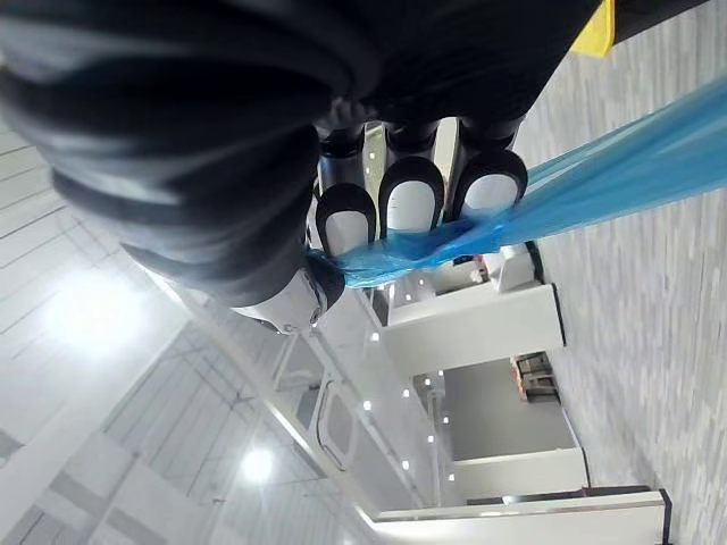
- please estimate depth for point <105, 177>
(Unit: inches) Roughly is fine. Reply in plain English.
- The scene depth at point <105, 177> is 2 inches.
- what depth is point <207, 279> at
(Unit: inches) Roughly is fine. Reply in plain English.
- The range from the camera to point <207, 279> is 3 inches.
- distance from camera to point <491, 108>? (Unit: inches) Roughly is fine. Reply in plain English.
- The depth of point <491, 108> is 3 inches.
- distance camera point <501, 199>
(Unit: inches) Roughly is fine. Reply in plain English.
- Point <501, 199> sits 4 inches from the camera.
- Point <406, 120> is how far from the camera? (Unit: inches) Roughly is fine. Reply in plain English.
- From the look of it, point <406, 120> is 3 inches from the camera.
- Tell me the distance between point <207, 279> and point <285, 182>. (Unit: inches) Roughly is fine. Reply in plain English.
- A string stretched from point <207, 279> to point <285, 182> would measure 1 inch.
